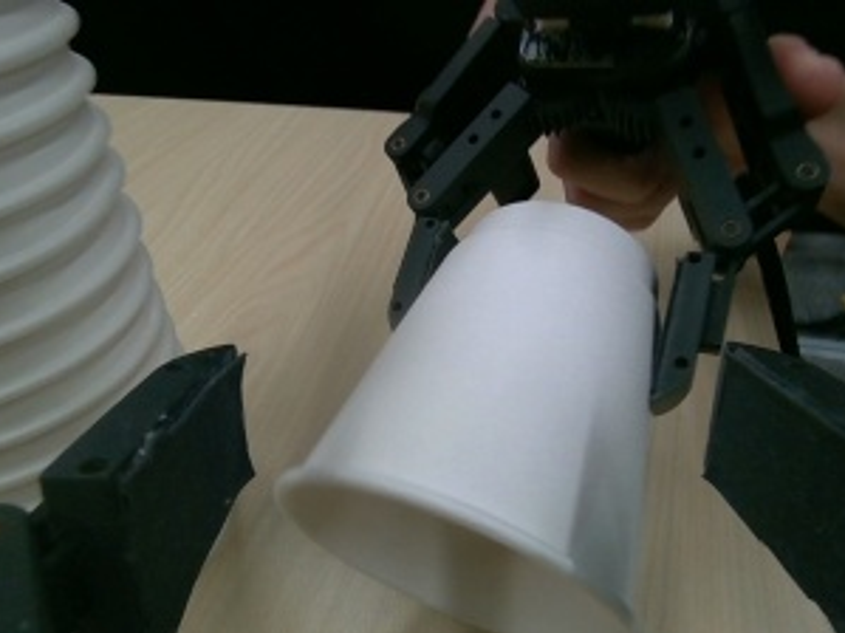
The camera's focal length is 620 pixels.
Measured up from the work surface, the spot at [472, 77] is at 12.8 cm.
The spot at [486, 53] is 13.3 cm above the work surface.
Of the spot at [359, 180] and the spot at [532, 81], the spot at [359, 180] is lower.
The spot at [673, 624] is 0.0 cm above the work surface.
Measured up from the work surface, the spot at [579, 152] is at 10.2 cm.
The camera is 18.8 cm above the work surface.
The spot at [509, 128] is 11.8 cm above the work surface.
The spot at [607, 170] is 9.9 cm above the work surface.
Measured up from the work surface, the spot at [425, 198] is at 10.1 cm.
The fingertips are 10.9 cm off the work surface.
